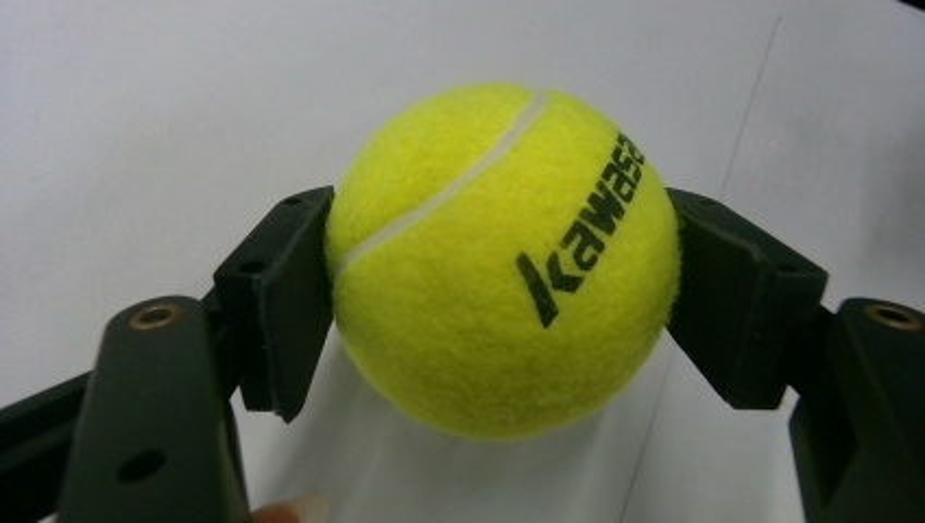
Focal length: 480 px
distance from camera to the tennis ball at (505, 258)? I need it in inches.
2.8 inches
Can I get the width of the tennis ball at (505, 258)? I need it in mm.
62 millimetres
